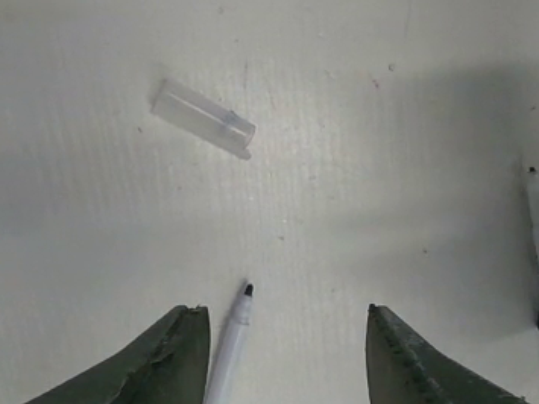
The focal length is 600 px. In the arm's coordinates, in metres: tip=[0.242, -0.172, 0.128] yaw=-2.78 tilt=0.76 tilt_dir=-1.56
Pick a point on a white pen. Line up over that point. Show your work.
White pen: pixel (234, 334)
Spot straight below the gripper: (208, 246)
Gap right in the image ≈ 0.009 m
Gap up in the image ≈ -0.040 m
Image right, in the arm's axes = (cos(yaw), sin(yaw)) = (cos(-2.78), sin(-2.78)) = (-0.935, -0.354)
Image up, in the arm's axes = (-sin(yaw), cos(yaw)) = (0.354, -0.935)
Move = gap right × image right + gap up × image up = 0.009 × (-0.935, -0.354) + (-0.040) × (0.354, -0.935) = (-0.023, 0.034) m
Target = tip + move = (0.242, -0.172) + (-0.023, 0.034) = (0.219, -0.138) m
Length of the move = √((-0.023)² + 0.034²) = 0.041 m
Lined up before the move (within 0.02 m)? 0.041 ≥ 0.02, so no
